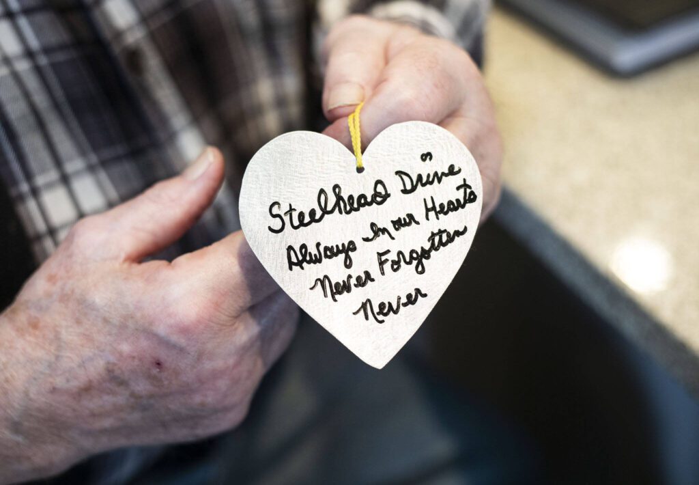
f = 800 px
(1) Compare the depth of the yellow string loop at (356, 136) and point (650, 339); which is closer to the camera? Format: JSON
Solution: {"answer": "yellow string loop at (356, 136)"}
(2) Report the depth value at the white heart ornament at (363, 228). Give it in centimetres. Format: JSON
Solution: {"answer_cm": 33.9}
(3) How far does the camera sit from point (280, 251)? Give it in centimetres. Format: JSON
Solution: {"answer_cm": 33.7}
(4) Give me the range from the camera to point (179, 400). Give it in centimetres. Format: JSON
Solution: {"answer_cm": 39.4}
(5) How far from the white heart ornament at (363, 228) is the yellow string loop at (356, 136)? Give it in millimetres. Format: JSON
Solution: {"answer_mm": 40}
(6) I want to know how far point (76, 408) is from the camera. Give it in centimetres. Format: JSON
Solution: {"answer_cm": 38.7}
